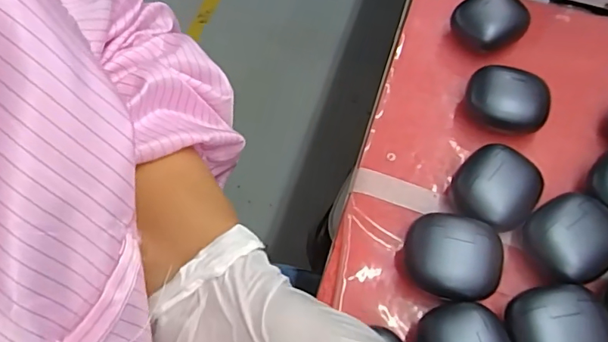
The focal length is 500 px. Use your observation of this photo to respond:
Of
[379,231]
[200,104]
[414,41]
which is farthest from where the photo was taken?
[414,41]

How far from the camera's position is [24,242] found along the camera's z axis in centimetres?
14.6

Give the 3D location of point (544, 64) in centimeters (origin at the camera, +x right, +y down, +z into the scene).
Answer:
(18.8, -8.3, 39.4)

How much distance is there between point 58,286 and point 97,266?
12 mm

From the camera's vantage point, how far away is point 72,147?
14.9 centimetres

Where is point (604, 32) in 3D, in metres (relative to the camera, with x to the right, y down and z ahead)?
(0.247, -0.114, 0.415)

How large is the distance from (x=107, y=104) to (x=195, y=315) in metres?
0.081

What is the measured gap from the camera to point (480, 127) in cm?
36.1

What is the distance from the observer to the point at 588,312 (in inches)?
10.73

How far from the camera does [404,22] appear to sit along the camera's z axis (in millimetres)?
429

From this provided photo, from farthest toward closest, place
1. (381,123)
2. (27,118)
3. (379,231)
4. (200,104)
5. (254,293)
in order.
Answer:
(381,123) > (379,231) > (200,104) > (254,293) > (27,118)

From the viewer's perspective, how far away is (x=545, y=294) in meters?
0.285

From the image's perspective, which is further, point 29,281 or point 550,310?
point 550,310

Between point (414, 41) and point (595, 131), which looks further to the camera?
point (414, 41)

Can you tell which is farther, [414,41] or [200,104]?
[414,41]

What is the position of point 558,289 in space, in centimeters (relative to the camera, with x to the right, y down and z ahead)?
(14.5, 6.8, 28.8)

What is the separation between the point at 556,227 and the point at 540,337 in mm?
66

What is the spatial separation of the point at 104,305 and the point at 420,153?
25.3 cm

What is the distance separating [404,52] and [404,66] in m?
0.014

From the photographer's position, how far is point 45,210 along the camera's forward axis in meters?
0.147

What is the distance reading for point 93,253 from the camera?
0.156 meters

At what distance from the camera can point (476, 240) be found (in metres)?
0.293

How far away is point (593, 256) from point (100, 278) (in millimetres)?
270
